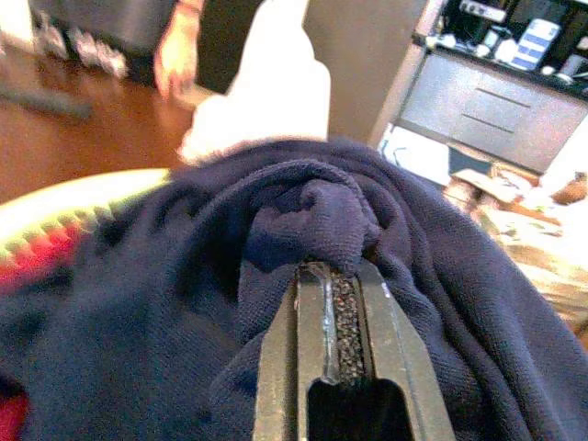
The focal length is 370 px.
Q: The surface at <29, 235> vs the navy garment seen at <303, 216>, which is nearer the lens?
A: navy garment seen at <303, 216>
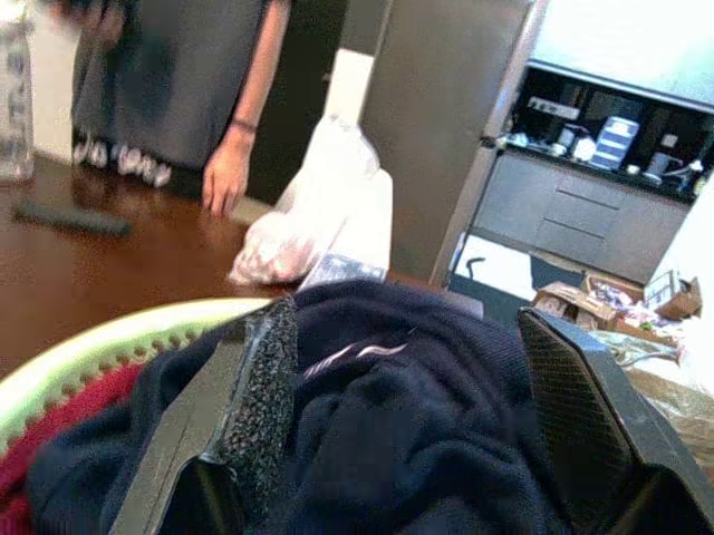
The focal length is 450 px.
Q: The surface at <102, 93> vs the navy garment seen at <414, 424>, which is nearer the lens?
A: navy garment seen at <414, 424>
